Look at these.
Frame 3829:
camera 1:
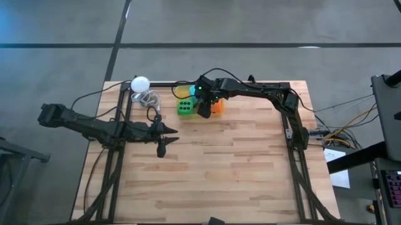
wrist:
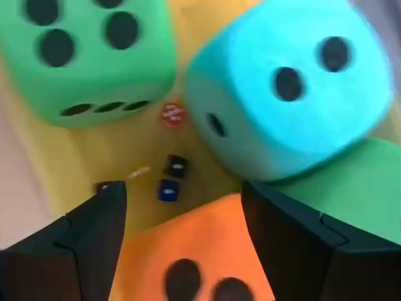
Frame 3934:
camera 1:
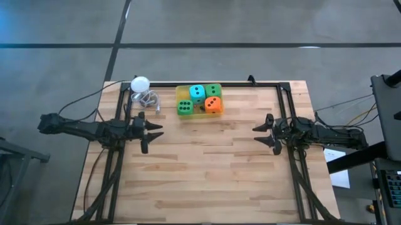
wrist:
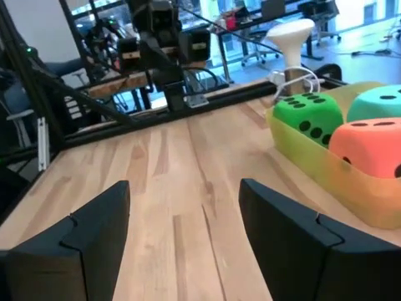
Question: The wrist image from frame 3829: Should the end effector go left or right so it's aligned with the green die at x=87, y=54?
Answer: left

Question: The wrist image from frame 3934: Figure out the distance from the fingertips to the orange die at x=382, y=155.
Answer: approx. 243 mm

